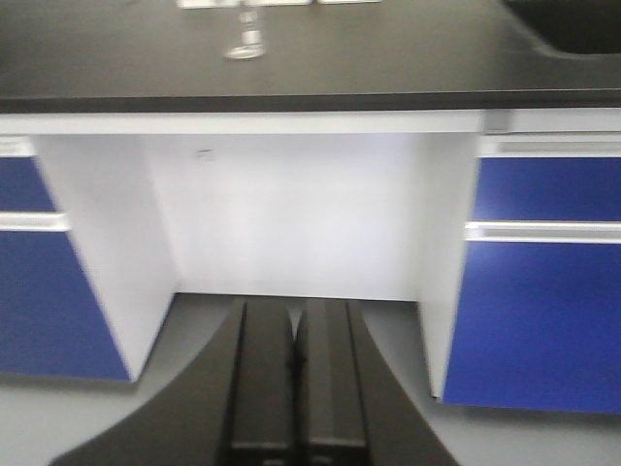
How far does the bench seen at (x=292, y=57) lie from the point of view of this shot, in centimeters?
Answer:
74.8
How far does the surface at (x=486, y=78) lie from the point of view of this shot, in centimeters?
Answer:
64.4
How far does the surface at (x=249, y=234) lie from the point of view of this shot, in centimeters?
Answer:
123.9
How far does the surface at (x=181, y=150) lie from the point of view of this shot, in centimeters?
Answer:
110.5
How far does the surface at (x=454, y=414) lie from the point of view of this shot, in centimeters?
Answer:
108.1
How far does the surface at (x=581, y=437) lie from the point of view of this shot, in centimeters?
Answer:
101.8
